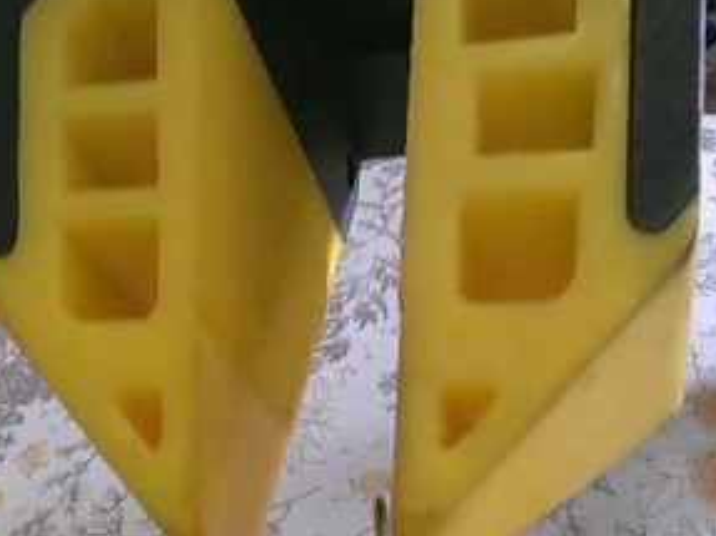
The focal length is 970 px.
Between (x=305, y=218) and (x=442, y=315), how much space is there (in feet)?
0.156

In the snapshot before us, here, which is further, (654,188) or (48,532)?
(48,532)

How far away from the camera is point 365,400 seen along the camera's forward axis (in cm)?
42.3

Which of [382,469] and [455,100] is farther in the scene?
[382,469]

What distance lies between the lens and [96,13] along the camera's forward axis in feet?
0.340

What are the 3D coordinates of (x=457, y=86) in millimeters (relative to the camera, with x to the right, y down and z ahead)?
(9, -16, 89)

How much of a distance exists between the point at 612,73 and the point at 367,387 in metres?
0.351

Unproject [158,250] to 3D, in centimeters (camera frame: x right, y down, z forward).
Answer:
(-2.0, -0.2, 9.9)

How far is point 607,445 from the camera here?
0.295 feet

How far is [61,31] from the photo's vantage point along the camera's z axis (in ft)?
0.337

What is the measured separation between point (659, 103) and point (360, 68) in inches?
2.60

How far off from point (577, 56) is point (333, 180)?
0.061 metres

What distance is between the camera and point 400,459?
3.30 inches

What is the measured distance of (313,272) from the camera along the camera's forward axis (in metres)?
0.130

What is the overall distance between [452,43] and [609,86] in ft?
0.048

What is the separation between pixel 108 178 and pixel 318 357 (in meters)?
0.355

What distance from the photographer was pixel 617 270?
8.2 centimetres

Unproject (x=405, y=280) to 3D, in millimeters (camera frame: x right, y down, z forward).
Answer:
(4, 1, 87)

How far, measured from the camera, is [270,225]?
11.5 centimetres

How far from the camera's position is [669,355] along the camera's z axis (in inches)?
3.48
